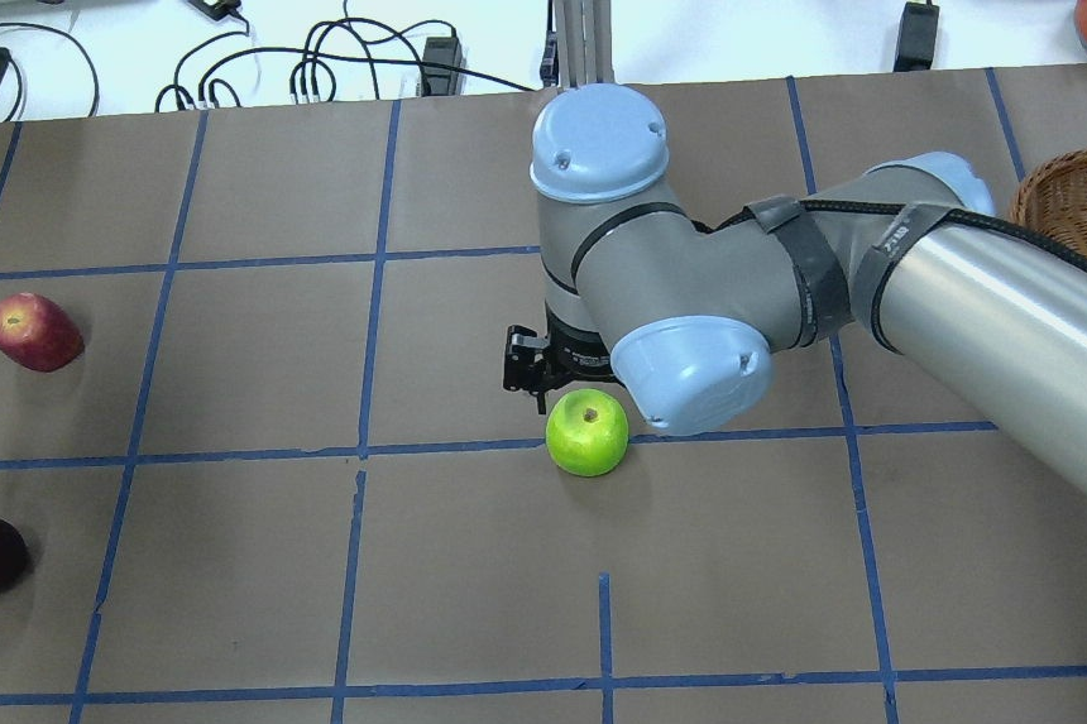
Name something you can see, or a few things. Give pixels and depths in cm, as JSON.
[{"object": "black power adapter", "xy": [446, 51], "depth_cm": 119.7}]
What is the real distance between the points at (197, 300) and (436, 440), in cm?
33.5
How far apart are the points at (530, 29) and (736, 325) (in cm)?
95.8
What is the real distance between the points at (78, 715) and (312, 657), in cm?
21.5
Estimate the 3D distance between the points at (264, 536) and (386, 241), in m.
0.36
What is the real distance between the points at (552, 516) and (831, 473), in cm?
27.4
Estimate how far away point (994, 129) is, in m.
1.02
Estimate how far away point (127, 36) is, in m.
1.29
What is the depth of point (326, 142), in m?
1.07
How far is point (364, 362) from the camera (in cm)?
93.9
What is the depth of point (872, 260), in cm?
45.0
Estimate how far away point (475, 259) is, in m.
0.99
